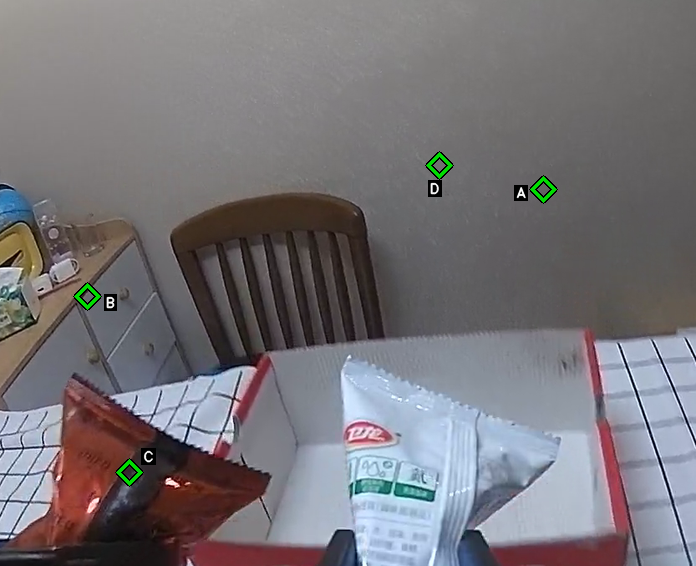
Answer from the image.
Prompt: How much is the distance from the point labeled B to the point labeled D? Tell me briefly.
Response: ~71 centimeters

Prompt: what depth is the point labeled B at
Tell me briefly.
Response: That's 108 centimeters.

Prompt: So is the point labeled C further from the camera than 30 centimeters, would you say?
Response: no

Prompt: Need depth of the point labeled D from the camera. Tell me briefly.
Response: Its depth is about 121 centimeters.

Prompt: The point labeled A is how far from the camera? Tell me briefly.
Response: Looks like 121 centimeters.

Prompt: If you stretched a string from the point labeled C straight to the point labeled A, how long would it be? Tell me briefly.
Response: Just about 115 centimeters.

